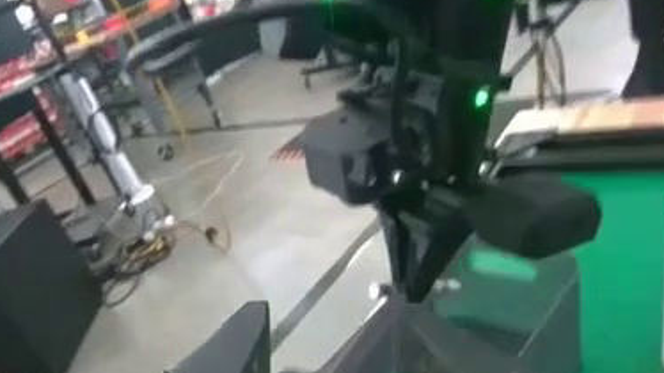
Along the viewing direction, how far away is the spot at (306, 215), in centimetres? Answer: About 273.4 cm
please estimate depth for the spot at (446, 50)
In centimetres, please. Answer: About 30.5 cm
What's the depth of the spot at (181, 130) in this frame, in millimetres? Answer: About 4801 mm
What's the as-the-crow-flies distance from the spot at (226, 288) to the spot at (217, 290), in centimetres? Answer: About 4.5 cm
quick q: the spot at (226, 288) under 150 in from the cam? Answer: Yes
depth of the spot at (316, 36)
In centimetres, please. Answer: About 29.1 cm
